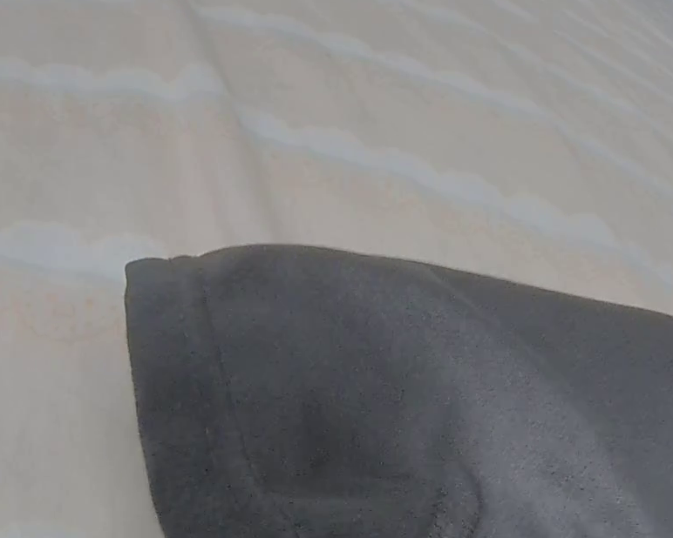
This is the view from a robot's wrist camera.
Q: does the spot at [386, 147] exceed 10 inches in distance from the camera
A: No.
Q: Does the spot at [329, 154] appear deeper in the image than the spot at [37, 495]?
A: Yes.
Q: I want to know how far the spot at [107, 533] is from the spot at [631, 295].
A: 7.8 inches.
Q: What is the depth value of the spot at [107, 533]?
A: 3.0 inches.
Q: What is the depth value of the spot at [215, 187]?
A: 5.4 inches.
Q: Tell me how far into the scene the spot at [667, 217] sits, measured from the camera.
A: 8.6 inches.
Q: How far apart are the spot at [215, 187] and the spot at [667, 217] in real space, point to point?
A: 9.0 inches.
